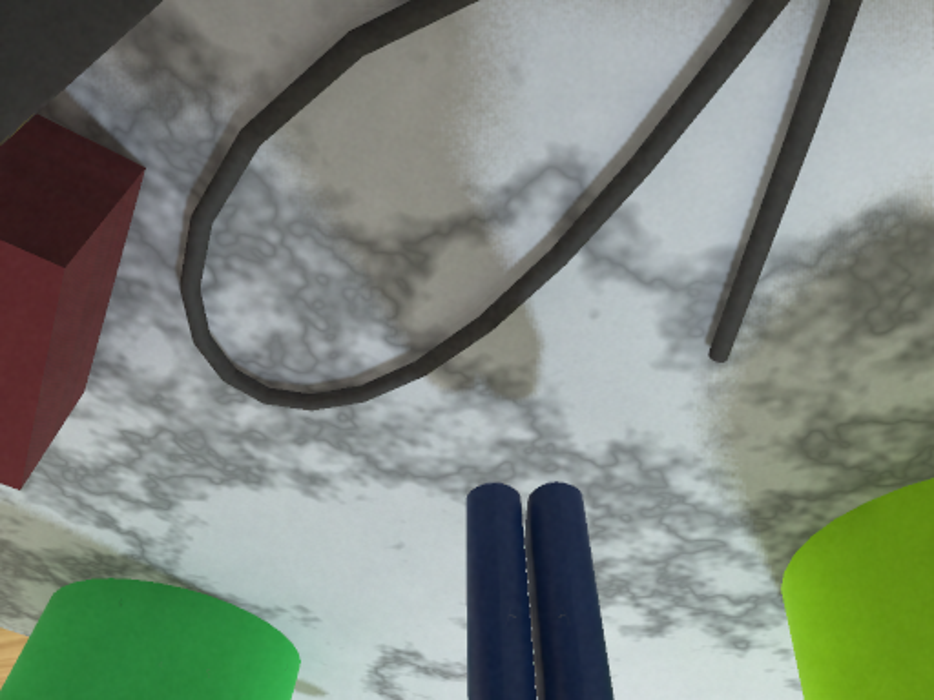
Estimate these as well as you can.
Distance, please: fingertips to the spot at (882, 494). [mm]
73
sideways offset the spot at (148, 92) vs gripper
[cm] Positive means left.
5.1
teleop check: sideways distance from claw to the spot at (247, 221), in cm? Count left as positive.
4.2
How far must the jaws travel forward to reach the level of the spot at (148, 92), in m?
0.024
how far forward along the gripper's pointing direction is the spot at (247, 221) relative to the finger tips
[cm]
2.4
